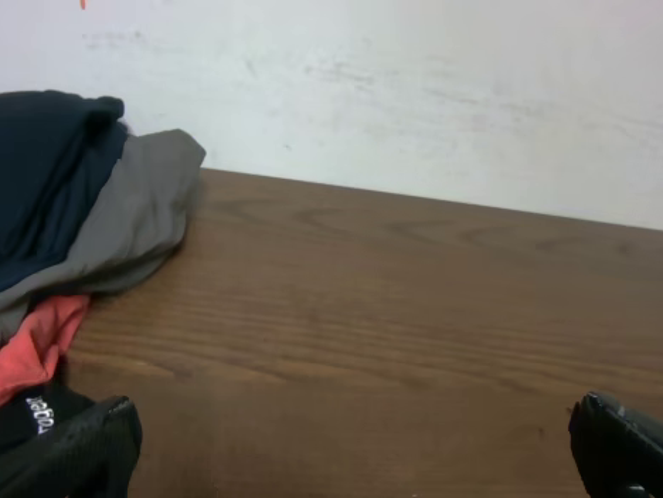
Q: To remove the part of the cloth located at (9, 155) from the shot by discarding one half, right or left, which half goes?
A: left
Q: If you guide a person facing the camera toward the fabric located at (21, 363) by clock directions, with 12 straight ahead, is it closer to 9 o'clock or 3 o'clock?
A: 3 o'clock
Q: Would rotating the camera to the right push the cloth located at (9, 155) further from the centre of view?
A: yes
